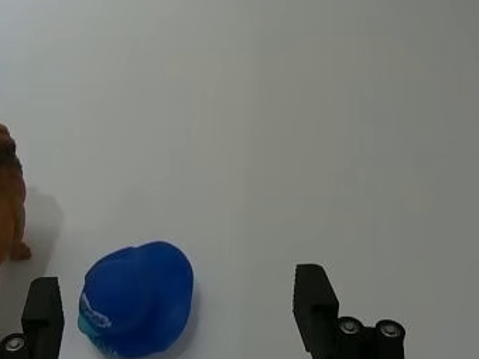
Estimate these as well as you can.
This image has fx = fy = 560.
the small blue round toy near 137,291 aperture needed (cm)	4.6
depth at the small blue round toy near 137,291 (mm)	220
